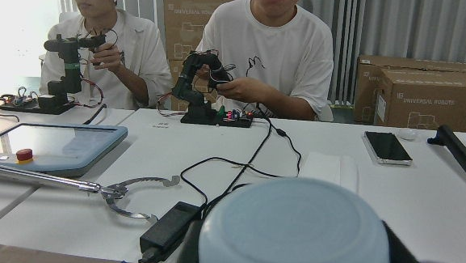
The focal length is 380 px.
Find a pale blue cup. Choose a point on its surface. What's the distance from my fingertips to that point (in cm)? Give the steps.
Where the fingertips would meet: pixel (287, 238), depth: about 16.0 cm
Pale blue cup: pixel (280, 236), depth: about 11.3 cm
Ahead = object depth - fingertip depth = 11.3 - 16.0 = -4.7 cm
Right of the fingertips: about -0.6 cm
Down from the fingertips: about -1.7 cm
Distance = sqrt(ahead^2 + right^2 + down^2) = sqrt((-4.7)^2 + (-0.6)^2 + (-1.7)^2) = 5.0 cm
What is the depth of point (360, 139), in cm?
98.0
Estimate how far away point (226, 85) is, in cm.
121.3
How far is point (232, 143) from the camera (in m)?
0.942
